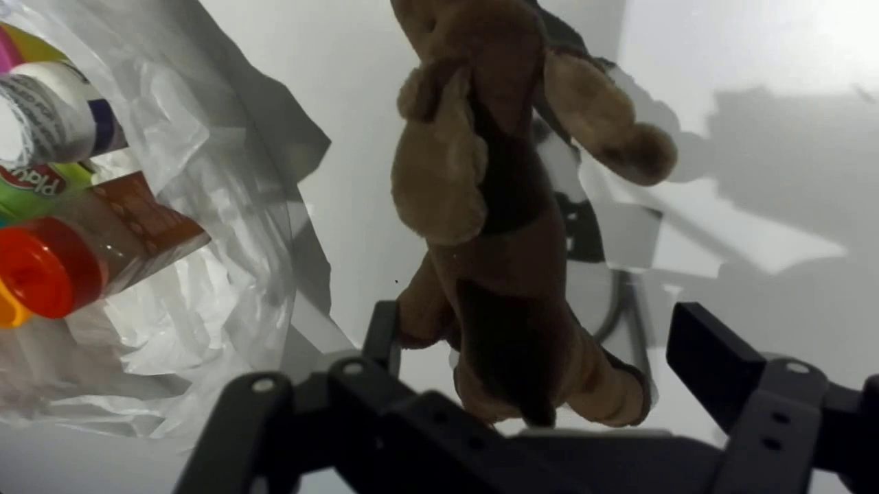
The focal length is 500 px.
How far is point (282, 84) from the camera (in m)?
0.26
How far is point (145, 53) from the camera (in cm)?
21.5
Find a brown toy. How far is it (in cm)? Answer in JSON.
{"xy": [481, 299], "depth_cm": 19.2}
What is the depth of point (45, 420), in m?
0.31
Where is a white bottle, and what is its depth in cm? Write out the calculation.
Pixel: (53, 107)
Opposite edges: (53, 61), (64, 162)
Span in the image = sqrt((64 - 53)**2 + (162 - 61)**2) = 102 px
Real span ~ 4.6 cm
Distance from the camera = focal length * real span / span in the image = 500 * 4.6 / 102 = 22.5 cm
